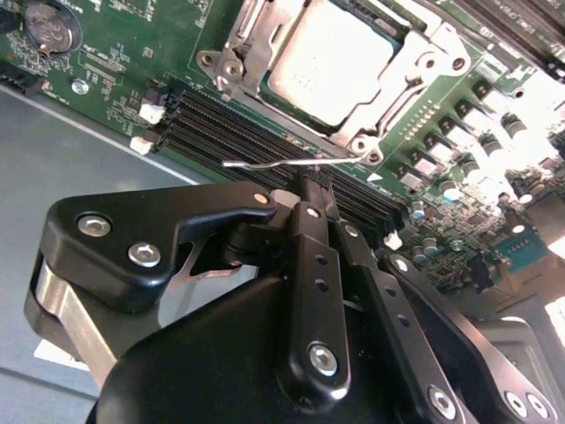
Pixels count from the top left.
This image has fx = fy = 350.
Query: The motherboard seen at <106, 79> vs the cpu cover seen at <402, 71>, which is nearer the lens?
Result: cpu cover
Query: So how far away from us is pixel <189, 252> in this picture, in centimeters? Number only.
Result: 9.7
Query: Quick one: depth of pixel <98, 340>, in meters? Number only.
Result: 0.064
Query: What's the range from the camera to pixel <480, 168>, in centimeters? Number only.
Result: 17.3
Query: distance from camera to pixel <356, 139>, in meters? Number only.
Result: 0.167
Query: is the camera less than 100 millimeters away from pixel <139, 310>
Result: Yes.
